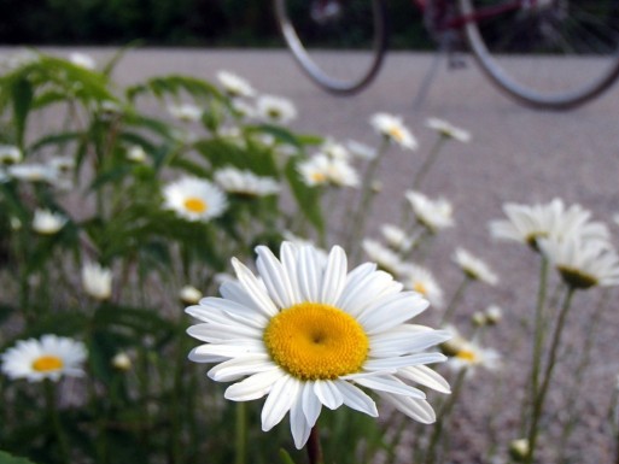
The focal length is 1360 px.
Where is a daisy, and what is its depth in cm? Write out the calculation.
Pixel: (317, 339)
Edge pixels: (187, 310), (443, 358)
Apparent size = sqrt((443 - 187)**2 + (358 - 310)**2) = 260 px
Actual size ~ 5.0 cm
Depth = focal length * actual size / apparent size = 1360 * 5.0 / 260 = 26.2 cm
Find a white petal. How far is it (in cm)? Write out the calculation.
Pixel: (253, 386)
Edge pixels: (225, 398), (284, 373)
Apparent size = sqrt((284 - 225)**2 + (398 - 373)**2) = 64 px
Actual size ~ 1.2 cm
Depth = focal length * actual size / apparent size = 1360 * 1.2 / 64 = 25.5 cm
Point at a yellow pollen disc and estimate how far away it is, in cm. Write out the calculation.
Pixel: (316, 341)
Edge pixels: (264, 333), (367, 350)
Apparent size = sqrt((367 - 264)**2 + (350 - 333)**2) = 104 px
Actual size ~ 2.0 cm
Depth = focal length * actual size / apparent size = 1360 * 2.0 / 104 = 26.2 cm
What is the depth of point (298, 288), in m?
0.276
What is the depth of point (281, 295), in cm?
27.3
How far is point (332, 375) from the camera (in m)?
0.257
